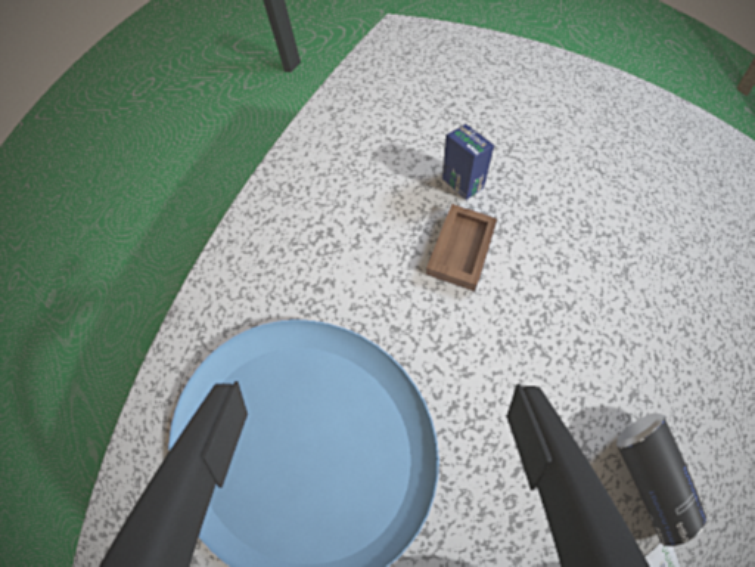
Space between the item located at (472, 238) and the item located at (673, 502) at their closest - 20.5 cm
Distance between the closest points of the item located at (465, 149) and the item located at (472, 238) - 2.2 cm
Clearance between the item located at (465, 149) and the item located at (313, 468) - 19.6 cm
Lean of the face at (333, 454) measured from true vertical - 90°
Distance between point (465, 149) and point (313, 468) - 33.5 cm
